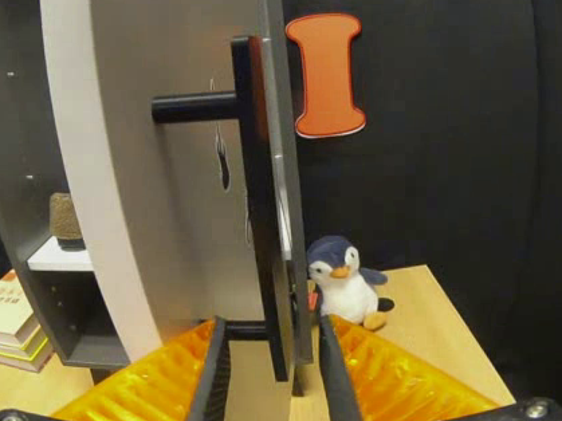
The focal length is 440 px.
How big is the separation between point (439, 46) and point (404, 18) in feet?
0.32

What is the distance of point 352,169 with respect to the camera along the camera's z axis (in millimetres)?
890

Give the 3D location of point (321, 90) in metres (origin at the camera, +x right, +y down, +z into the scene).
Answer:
(0.080, -0.265, 0.820)

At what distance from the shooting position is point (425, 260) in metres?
0.98

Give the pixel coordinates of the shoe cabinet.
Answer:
[7, 82]

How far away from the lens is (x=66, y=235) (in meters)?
0.52

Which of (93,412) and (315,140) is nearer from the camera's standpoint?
(93,412)

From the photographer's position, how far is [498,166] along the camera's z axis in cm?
87.9

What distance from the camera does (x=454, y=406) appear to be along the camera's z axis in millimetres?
87

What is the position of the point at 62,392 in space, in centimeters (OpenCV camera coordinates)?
(-36.3, 37.7, 63.1)

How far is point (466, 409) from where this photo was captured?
0.09m

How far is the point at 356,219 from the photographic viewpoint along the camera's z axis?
93.9 centimetres

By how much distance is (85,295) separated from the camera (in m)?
0.67

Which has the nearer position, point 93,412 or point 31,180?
point 93,412

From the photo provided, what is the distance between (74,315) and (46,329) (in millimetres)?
76

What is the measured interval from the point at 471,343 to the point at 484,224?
0.36 m

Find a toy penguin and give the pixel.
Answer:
[346,280]

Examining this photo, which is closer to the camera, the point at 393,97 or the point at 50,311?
the point at 50,311

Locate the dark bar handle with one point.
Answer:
[215, 106]

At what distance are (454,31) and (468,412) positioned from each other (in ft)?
2.85
